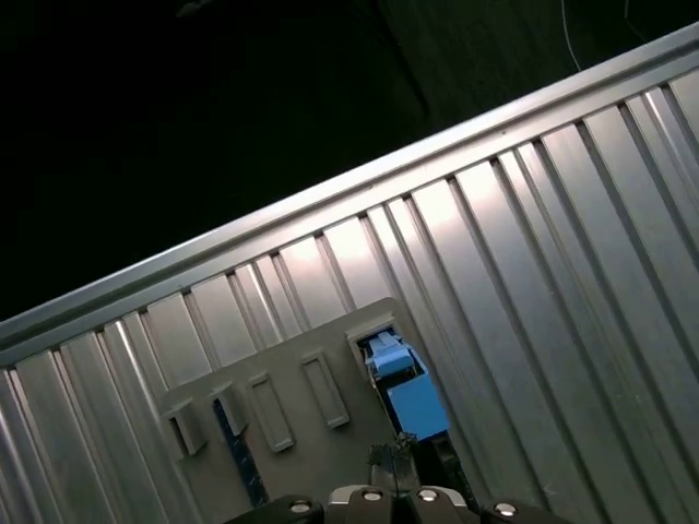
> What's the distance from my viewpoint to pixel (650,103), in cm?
Pixel (650,103) sits about 35.9 cm away.
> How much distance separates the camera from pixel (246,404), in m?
0.338 m.
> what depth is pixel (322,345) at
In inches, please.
13.5 in from the camera.
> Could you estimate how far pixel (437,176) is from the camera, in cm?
About 35.7 cm.
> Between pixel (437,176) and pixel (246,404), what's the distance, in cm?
Best guess: 24.0 cm.
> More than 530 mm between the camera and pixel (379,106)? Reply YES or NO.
YES
